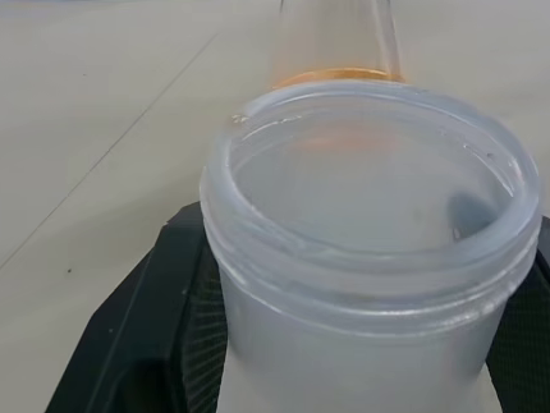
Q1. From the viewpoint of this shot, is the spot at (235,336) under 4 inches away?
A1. Yes

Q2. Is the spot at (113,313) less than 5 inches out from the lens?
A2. Yes

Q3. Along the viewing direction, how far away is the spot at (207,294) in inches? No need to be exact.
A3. About 3 inches

